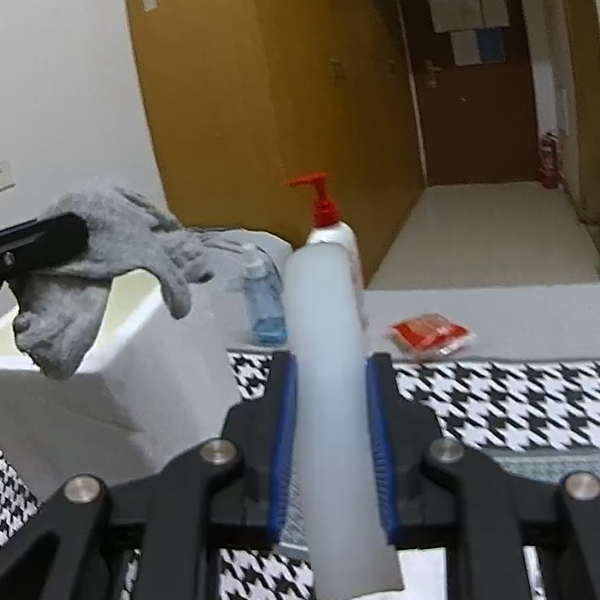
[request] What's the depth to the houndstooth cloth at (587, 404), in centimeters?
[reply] Depth: 33.4 centimeters.
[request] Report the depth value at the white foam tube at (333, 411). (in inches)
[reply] The white foam tube at (333, 411) sits about 4.4 inches away.
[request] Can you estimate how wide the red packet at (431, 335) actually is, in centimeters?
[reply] roughly 7.5 centimeters
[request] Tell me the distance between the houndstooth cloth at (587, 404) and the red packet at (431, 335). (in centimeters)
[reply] It's about 17.5 centimeters.
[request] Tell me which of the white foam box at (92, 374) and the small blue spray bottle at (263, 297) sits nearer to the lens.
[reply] The white foam box, by the look of it.
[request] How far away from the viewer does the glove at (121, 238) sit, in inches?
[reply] The depth is 7.6 inches.
